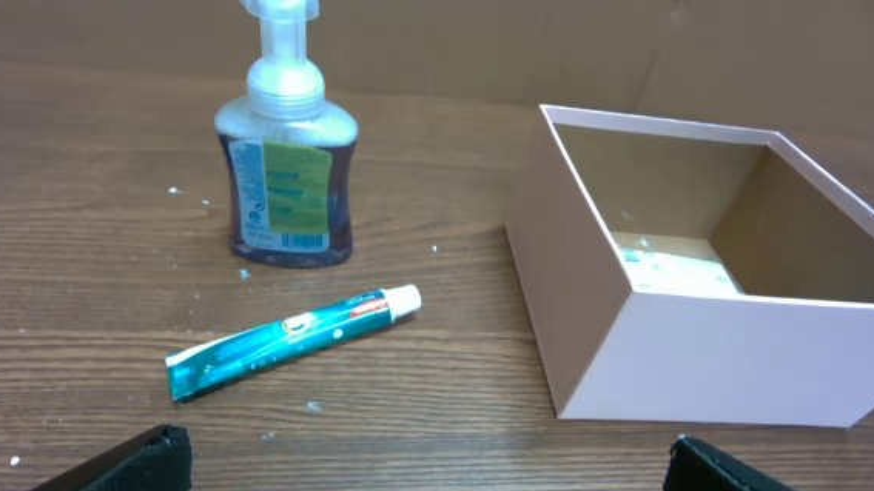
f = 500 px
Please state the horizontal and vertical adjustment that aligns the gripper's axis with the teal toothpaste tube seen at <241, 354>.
Left: 98 millimetres, then down: 83 millimetres.

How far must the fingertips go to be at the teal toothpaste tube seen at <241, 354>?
Approximately 199 millimetres.

